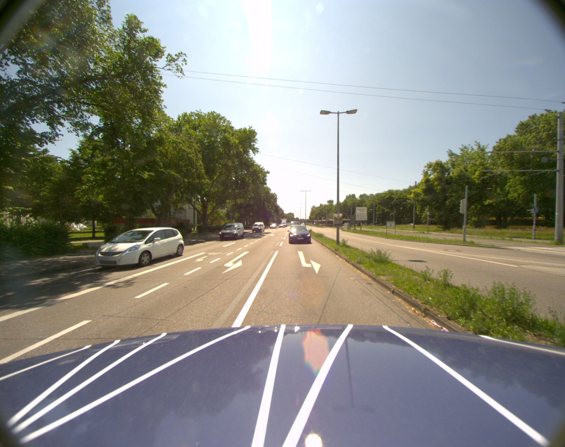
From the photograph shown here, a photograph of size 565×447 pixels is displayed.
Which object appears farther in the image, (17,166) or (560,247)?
(560,247)

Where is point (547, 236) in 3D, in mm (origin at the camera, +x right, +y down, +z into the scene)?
(30460, 1180, 22871)

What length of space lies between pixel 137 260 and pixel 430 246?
59.6 feet

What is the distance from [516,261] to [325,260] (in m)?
8.82

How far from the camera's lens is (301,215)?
237 feet

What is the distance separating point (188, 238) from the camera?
2127 cm

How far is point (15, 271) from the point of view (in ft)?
23.5

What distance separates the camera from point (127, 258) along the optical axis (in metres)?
7.25

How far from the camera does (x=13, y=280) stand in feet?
20.3

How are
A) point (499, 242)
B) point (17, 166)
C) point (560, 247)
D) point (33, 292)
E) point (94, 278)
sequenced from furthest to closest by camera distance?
point (499, 242), point (560, 247), point (17, 166), point (94, 278), point (33, 292)

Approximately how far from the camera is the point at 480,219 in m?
39.5

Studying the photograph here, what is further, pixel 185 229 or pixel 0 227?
pixel 185 229

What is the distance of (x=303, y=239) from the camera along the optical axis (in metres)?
16.1

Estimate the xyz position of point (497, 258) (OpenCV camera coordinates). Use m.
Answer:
(10.46, 1.63, 9.71)

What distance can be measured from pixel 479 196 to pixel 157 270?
46065mm

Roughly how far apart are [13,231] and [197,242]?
10.1 metres

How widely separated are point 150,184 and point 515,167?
176ft

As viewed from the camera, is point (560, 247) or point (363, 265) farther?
point (560, 247)

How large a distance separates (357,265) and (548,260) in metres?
10.4

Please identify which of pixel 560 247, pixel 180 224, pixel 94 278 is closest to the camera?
pixel 94 278

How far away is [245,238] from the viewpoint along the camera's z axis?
23.0 m

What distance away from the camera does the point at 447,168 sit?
35.0 m

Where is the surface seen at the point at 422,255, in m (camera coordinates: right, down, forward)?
(7.29, 1.58, 10.39)
